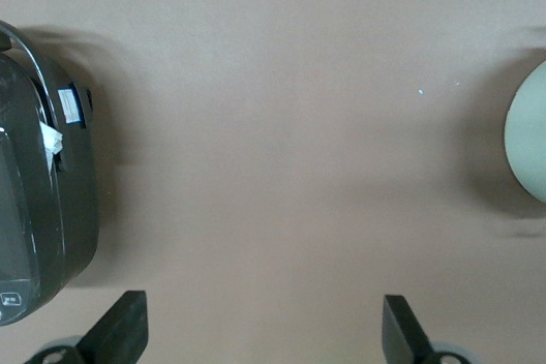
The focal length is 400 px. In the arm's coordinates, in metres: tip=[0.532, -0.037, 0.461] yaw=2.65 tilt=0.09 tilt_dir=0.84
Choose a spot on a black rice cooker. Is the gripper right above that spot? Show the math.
Black rice cooker: pixel (20, 181)
Where the gripper would land: (290, 153)
Gap right in the image ≈ -0.296 m
Gap up in the image ≈ 0.002 m
Image right, in the arm's axes = (cos(yaw), sin(yaw)) = (cos(2.65), sin(2.65)) = (-0.882, 0.472)
Image up, in the arm's axes = (-sin(yaw), cos(yaw)) = (-0.472, -0.882)
Move = gap right × image right + gap up × image up = -0.296 × (-0.882, 0.472) + 0.002 × (-0.472, -0.882) = (0.260, -0.141) m
New position = tip + move = (0.532, -0.037) + (0.260, -0.141) = (0.792, -0.178) m
Distance to move = √(0.260² + (-0.141)²) = 0.296 m
Lined up (within 0.02 m)? 0.296 ≥ 0.02, so no
